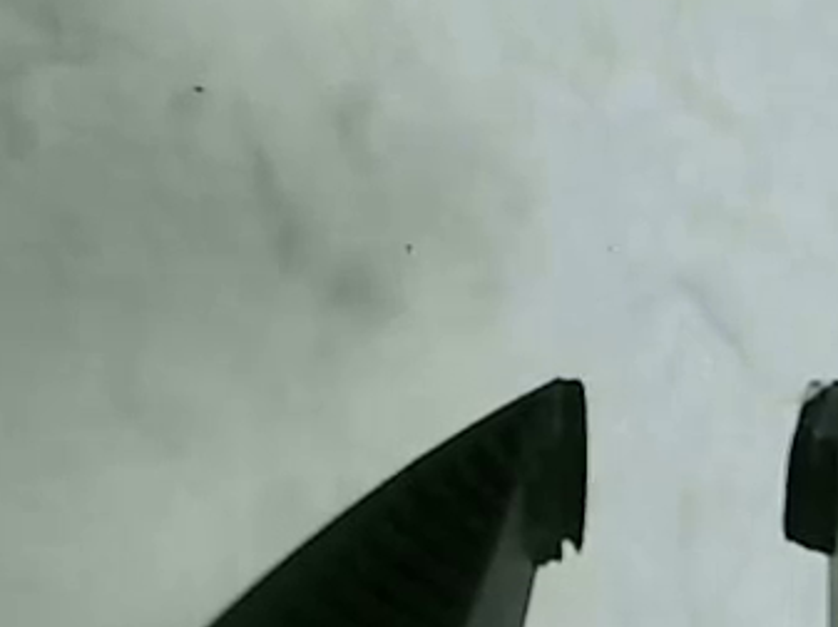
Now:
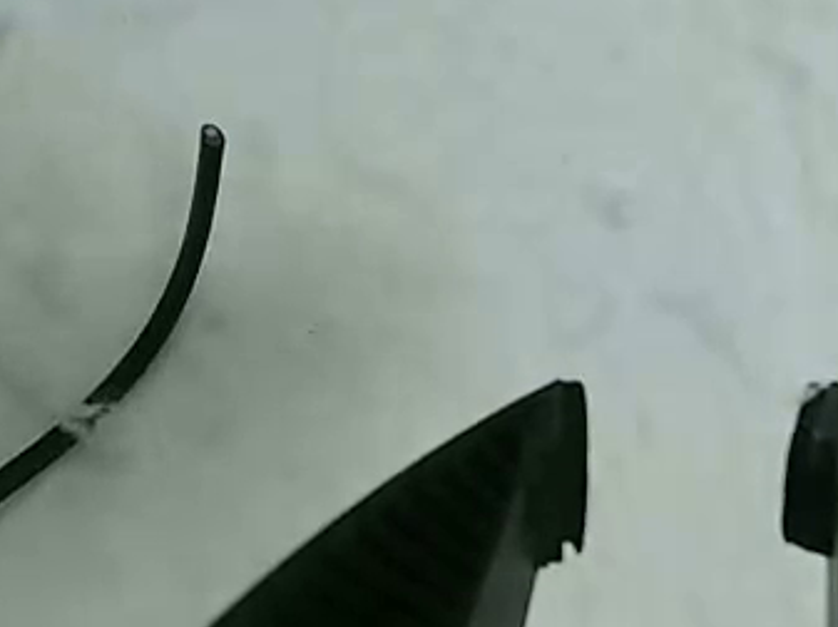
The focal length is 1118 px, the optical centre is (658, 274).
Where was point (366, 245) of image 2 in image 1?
[681, 170]
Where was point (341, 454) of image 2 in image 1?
[606, 374]
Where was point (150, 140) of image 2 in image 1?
[491, 5]
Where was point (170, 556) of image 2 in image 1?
[415, 428]
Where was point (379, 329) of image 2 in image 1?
[673, 259]
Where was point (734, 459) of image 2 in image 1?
out of view
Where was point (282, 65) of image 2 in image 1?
out of view
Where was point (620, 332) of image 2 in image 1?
out of view
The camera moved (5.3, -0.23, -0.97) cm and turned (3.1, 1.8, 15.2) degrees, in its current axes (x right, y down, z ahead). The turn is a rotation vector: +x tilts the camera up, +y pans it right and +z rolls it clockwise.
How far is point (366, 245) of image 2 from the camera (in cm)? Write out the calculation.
In image 1: (681, 170)
Lens distortion: small
Corrected for the turn = (681, 170) rotated by (-3.1, -1.8, -15.2) degrees = (626, 232)
Shift in x = 626 - 366 = 260 px
Pixels from centre = 626 - 658 = -32 px
Depth = (focal length * move right - pixels from centre * move ahead) / shift = (1118 * 5.3 - (-32) * (-0.97)) / 260 = (5925.4 - 31.04) / 260 = 5894.36 / 260 = 22.7 cm
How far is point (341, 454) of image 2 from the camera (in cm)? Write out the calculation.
In image 1: (606, 374)
Lens distortion: small
Corrected for the turn = (606, 374) rotated by (-3.1, -1.8, -15.2) degrees = (607, 450)
Shift in x = 607 - 341 = 266 px
Pixels from centre = 607 - 658 = -51 px
Depth = (focal length * move right - pixels from centre * move ahead) / shift = (1118 * 5.3 - (-51) * (-0.97)) / 266 = (5925.4 - 49.47) / 266 = 5875.93 / 266 = 22.1 cm
